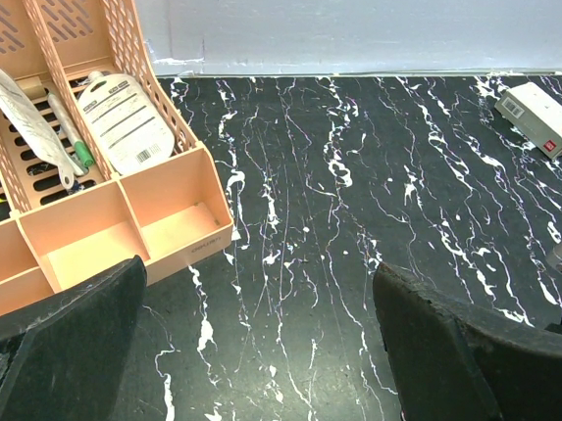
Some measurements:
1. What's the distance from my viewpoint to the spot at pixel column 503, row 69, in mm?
661
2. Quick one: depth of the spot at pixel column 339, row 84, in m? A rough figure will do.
0.57
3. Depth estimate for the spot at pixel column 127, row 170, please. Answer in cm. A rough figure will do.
39
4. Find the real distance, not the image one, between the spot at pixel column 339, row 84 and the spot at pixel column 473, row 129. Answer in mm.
200
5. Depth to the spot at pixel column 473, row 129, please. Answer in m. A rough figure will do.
0.56
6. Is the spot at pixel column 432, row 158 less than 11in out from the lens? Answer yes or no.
no
